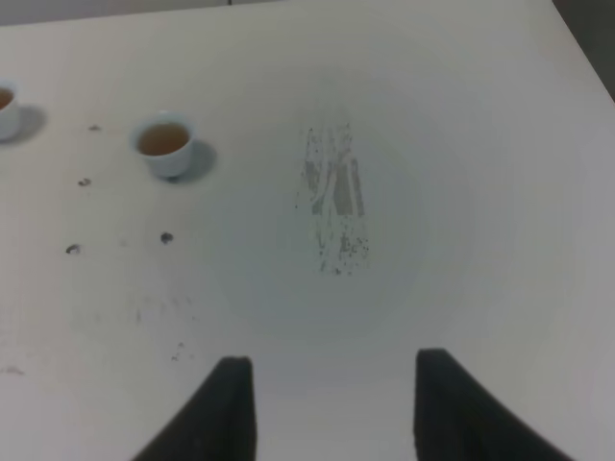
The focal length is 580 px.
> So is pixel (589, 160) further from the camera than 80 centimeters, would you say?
No
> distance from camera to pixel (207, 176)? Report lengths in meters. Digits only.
0.520
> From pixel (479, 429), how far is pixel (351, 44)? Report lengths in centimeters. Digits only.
60.0
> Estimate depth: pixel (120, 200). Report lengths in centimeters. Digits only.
50.6
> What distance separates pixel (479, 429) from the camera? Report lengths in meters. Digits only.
0.086
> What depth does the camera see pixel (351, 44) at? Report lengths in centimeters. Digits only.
63.9
